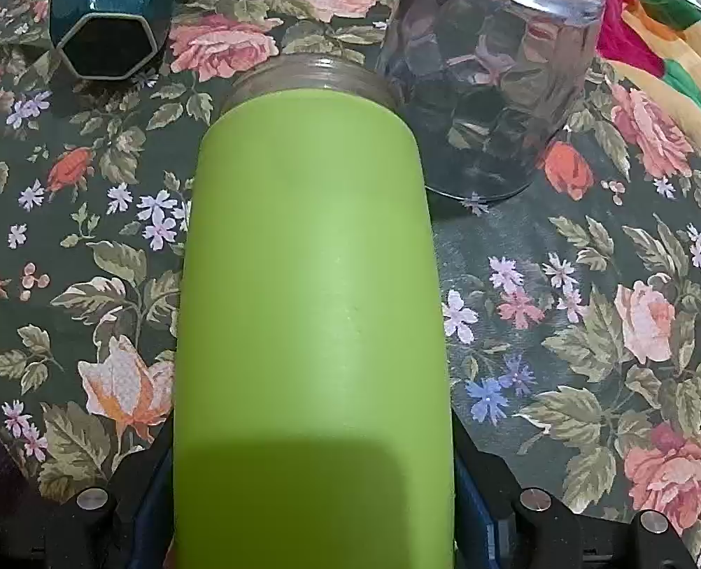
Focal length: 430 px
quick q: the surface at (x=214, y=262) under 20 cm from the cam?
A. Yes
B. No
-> A
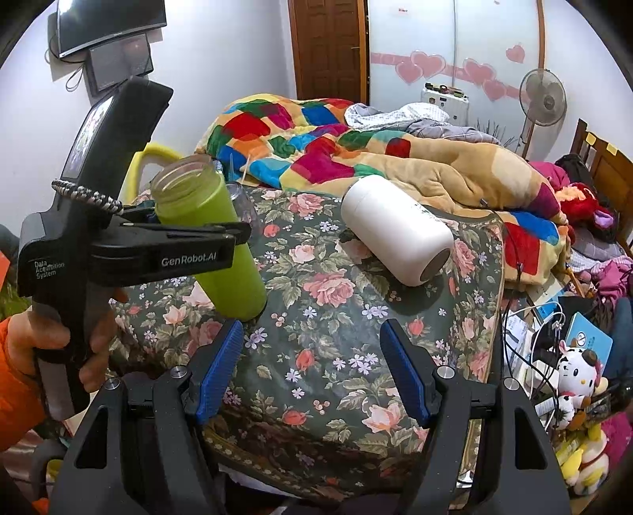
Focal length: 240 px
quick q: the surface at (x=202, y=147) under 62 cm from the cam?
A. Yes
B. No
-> B
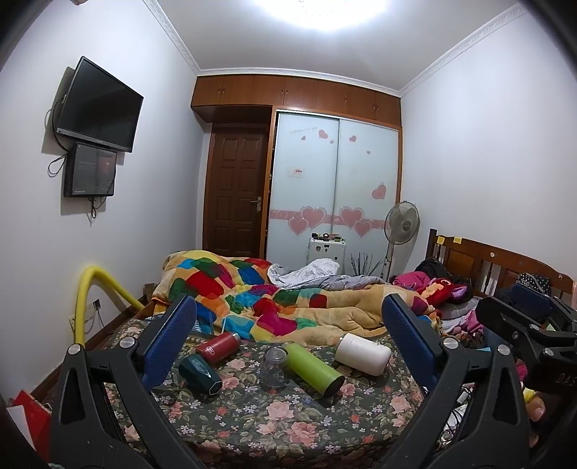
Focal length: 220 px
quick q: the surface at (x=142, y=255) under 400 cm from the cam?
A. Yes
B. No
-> A
